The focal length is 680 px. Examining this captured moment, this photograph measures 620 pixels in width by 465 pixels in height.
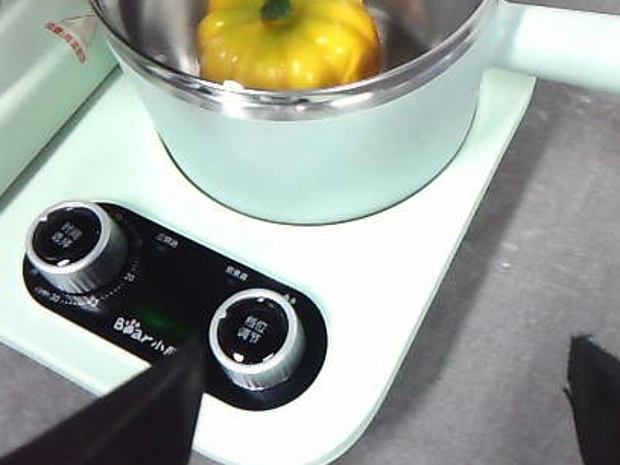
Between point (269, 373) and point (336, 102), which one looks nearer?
point (336, 102)

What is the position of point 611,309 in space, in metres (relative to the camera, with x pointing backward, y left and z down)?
(-0.323, -0.147, 0.038)

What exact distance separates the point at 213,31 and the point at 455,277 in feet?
0.536

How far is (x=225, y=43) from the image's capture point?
286mm

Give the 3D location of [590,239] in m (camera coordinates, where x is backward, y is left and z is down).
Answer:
(-0.341, -0.144, 0.004)

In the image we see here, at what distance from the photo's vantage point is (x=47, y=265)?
0.277m

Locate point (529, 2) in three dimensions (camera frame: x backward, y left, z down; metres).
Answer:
(-0.415, -0.138, -0.145)

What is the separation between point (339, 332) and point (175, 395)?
0.550 ft

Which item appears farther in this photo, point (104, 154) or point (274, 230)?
point (104, 154)

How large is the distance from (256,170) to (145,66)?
0.181ft

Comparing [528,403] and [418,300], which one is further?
[528,403]

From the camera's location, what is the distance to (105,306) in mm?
288

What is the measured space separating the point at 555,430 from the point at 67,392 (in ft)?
0.730

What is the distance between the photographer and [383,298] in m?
0.279

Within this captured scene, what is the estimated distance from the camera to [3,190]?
0.313m

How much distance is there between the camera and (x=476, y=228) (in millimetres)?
350

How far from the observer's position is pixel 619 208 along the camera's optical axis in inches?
13.64

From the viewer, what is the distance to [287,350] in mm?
255

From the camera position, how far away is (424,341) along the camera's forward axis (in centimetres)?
32.7

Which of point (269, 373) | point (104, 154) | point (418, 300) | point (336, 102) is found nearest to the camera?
point (336, 102)

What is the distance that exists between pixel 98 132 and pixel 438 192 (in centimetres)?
15.9

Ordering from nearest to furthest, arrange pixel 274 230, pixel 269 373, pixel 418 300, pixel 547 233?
pixel 269 373 < pixel 418 300 < pixel 274 230 < pixel 547 233

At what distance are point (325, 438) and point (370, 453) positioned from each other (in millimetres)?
58
